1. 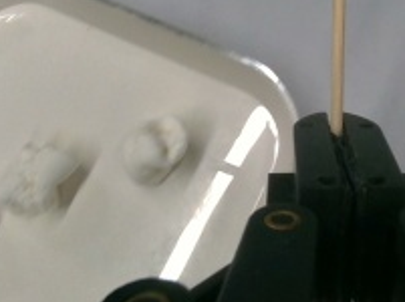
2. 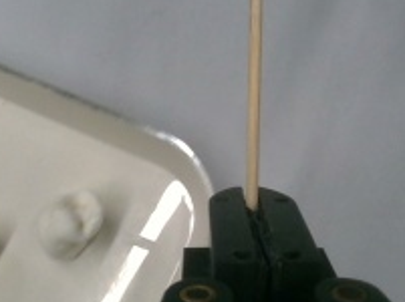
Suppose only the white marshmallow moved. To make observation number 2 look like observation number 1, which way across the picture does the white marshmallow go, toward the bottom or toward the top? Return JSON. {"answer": "toward the top"}
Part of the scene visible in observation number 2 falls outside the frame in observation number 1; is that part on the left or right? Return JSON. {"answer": "right"}
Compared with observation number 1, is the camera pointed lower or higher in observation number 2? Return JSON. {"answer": "higher"}
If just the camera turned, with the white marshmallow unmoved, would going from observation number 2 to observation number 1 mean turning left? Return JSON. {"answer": "yes"}
